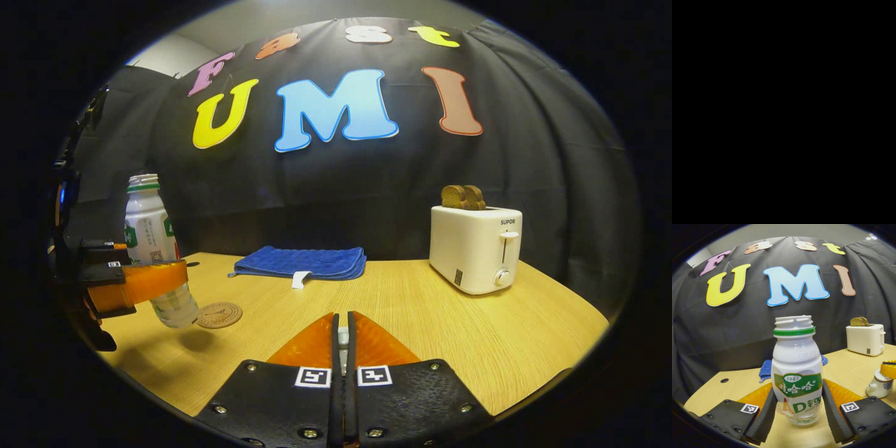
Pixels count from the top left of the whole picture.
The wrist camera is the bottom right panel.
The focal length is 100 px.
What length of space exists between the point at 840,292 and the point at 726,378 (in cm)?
93.4

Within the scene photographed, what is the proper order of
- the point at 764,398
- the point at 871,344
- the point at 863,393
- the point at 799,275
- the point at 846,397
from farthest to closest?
the point at 799,275
the point at 871,344
the point at 863,393
the point at 764,398
the point at 846,397

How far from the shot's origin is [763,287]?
0.52m

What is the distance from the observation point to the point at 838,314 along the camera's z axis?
530mm

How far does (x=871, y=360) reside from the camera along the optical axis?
0.32 meters

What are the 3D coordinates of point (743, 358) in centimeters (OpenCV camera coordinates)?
(-25.3, 15.4, 56.6)

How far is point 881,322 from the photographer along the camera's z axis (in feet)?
1.67

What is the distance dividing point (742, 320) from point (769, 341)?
0.693ft

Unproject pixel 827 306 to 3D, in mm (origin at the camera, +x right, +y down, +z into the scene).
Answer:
(256, -207, 525)

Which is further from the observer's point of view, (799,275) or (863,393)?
(799,275)

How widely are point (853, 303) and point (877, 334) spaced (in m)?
0.33

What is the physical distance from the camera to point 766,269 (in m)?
0.50

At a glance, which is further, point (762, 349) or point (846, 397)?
point (762, 349)

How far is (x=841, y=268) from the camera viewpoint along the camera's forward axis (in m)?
0.49

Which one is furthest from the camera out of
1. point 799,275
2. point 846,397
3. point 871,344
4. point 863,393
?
point 799,275

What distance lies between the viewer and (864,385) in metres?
0.20

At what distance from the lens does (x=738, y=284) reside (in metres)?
0.51

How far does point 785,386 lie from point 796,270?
0.67m

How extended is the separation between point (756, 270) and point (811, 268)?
0.36 meters

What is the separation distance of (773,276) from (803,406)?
665 millimetres

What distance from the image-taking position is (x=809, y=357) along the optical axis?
8.5 cm

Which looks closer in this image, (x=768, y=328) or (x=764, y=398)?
(x=764, y=398)

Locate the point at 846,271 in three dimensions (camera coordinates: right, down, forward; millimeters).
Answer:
(441, -570, 490)
